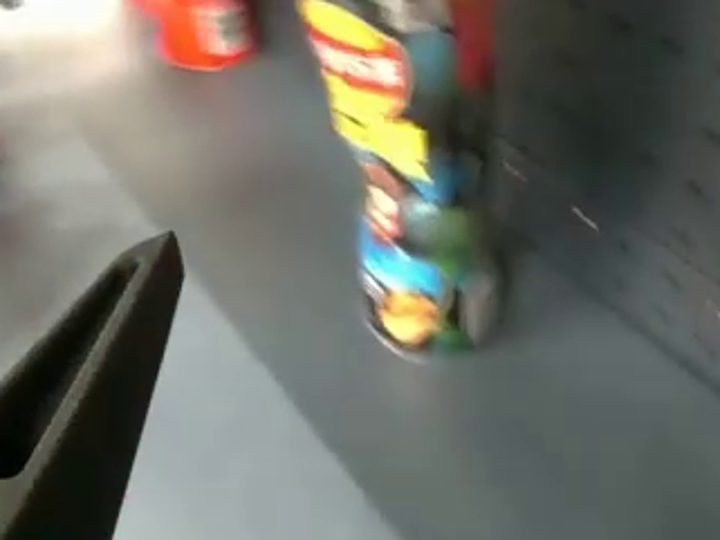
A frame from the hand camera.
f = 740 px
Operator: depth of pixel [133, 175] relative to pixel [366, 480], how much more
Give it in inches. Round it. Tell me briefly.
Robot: Just about 6 inches.
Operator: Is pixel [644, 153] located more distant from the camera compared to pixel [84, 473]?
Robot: yes
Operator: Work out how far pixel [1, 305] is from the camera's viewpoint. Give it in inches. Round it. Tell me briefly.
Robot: Maybe 16 inches.
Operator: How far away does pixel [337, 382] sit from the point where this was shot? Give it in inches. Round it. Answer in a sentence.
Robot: Its depth is about 15 inches.
